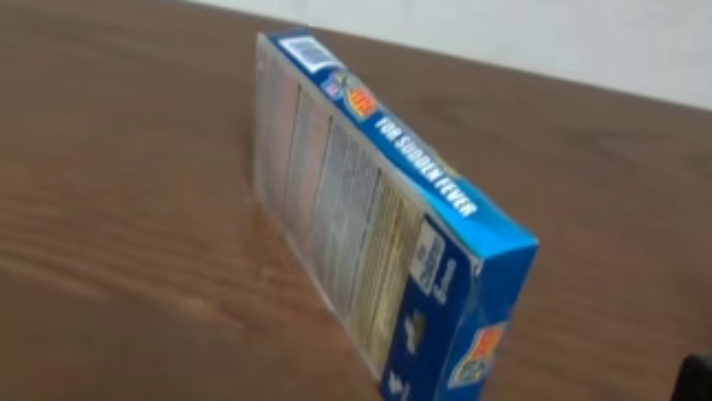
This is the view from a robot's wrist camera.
depth from camera for the point at 569,291
Roughly is fine. Write numbers in words. -> Thirty-nine centimetres
which is deeper the point at 620,294 or the point at 585,150 -> The point at 585,150
What distance is the point at 93,18 from the camera at? Roughly is fine. Write numbers in words. -> Fifty-four centimetres
Determine whether the point at 688,131 is located at a distance greater than 32 centimetres from the camera. -> Yes
Can you tell how far the point at 353,60 is from the camera? Roughly is fine. Write numbers in words. -> Fifty-seven centimetres
